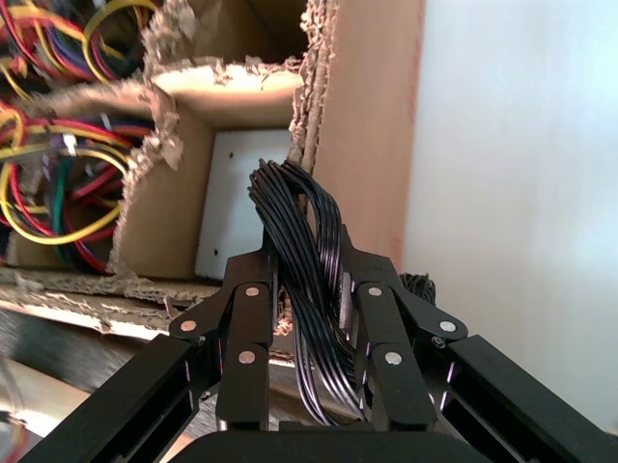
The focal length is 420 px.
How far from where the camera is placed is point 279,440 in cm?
6.9

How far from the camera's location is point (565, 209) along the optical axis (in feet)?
1.302

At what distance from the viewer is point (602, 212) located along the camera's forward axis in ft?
1.294

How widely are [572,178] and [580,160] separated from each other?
0.019m

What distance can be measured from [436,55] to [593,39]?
140 millimetres

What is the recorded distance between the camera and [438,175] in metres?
0.408

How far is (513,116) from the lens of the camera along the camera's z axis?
40.7cm

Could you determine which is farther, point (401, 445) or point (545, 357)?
point (545, 357)

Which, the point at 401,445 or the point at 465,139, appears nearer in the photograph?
the point at 401,445

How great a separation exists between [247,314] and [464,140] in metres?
0.356

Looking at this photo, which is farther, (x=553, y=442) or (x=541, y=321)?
(x=541, y=321)

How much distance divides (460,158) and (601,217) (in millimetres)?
133

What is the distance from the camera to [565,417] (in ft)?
0.274

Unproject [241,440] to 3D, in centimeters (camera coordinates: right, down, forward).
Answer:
(-1.1, 3.5, 6.8)

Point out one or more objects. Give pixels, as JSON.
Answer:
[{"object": "power supply", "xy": [242, 208]}]

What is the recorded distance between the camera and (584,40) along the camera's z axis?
0.408 m

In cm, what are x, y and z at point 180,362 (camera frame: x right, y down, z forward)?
(-3.0, 3.1, 9.6)

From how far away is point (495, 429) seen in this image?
9.2 cm
